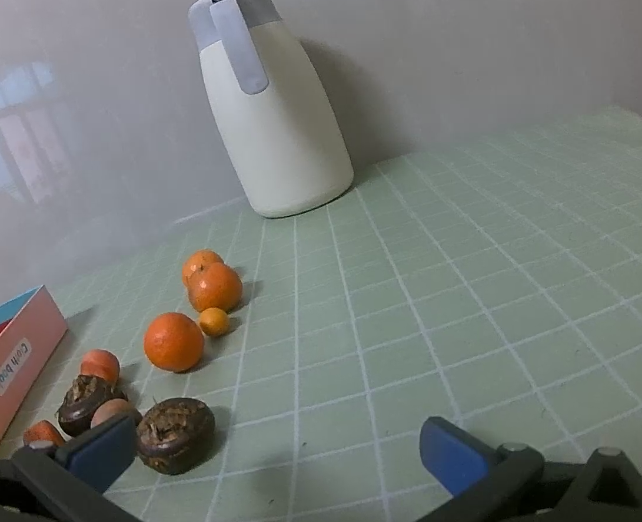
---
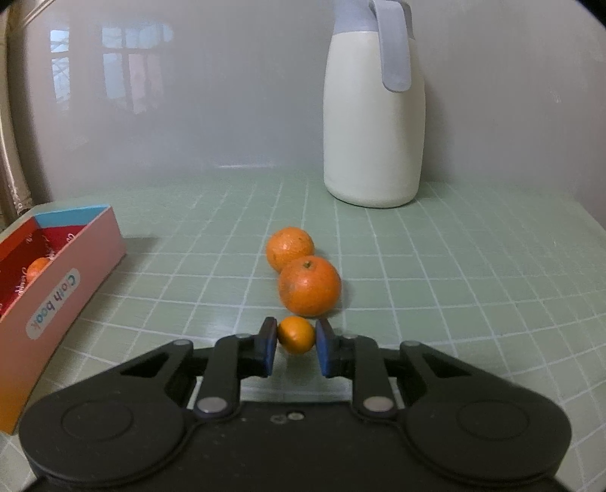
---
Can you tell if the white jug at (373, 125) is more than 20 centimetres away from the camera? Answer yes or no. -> yes
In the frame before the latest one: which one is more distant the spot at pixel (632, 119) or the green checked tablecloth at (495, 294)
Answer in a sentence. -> In terms of distance to the camera, between the spot at pixel (632, 119) and the green checked tablecloth at (495, 294) the larger belongs to the spot at pixel (632, 119).
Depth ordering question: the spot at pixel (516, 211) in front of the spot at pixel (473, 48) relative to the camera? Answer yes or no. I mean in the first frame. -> yes
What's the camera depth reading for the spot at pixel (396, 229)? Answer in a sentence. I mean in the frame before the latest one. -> The range from the camera to the spot at pixel (396, 229) is 36.3 centimetres.
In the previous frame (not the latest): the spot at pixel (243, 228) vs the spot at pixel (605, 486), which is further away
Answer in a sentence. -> Comparing the spot at pixel (243, 228) with the spot at pixel (605, 486), the object at greater depth is the spot at pixel (243, 228).
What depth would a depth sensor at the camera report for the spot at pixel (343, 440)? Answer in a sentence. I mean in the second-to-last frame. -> From where the picture was taken, the spot at pixel (343, 440) is about 17.8 centimetres away.
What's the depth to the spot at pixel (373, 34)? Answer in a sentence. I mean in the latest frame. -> Looking through the camera, the spot at pixel (373, 34) is about 21.2 centimetres away.
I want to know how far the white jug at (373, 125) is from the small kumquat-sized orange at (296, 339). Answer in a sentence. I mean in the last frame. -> The white jug at (373, 125) and the small kumquat-sized orange at (296, 339) are 24.1 centimetres apart.
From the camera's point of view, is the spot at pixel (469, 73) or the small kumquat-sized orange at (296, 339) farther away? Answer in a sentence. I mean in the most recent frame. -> When the small kumquat-sized orange at (296, 339) and the spot at pixel (469, 73) are compared by camera distance, the farther is the spot at pixel (469, 73).
